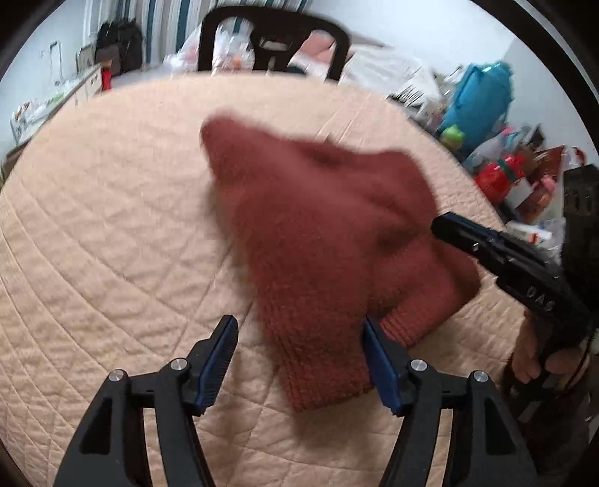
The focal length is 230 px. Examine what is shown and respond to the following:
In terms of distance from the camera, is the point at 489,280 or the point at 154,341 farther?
the point at 489,280

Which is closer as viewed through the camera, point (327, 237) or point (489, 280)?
point (327, 237)

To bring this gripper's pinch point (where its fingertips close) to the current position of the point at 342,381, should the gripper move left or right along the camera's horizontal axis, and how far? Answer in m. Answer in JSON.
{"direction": "right", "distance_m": 0.022}

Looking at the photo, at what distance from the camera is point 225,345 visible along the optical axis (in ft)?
0.30

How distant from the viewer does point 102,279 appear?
113mm

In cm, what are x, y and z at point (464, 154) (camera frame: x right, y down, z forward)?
(47.6, -29.1, 47.4)

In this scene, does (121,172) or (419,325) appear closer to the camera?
(419,325)

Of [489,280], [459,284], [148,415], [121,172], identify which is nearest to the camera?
[148,415]

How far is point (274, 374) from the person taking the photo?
0.391 ft

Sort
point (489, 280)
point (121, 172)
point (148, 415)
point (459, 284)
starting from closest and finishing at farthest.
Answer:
point (148, 415), point (459, 284), point (121, 172), point (489, 280)

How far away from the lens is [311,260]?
0.355ft

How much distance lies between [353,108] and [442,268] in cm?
35.5

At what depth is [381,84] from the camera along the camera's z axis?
149.9cm

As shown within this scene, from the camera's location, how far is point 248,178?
0.12m

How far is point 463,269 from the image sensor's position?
0.13 m

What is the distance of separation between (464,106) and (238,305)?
732 mm

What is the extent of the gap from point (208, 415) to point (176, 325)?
0.06m

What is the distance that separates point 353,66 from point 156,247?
100.27 inches

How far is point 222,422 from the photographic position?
97 millimetres

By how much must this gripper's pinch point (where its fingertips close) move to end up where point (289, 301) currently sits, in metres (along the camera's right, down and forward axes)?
(-0.002, -0.015, -0.026)

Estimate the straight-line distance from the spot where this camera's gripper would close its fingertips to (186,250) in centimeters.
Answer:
8.3

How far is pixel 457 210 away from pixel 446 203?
26mm

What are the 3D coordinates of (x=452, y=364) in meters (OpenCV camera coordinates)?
(0.139, 0.094, 0.152)

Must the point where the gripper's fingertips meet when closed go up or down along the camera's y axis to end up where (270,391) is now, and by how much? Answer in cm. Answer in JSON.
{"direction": "down", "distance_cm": 4.0}

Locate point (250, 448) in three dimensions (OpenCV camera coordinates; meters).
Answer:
(-0.025, 0.105, 0.093)

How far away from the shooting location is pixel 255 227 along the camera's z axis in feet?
0.38
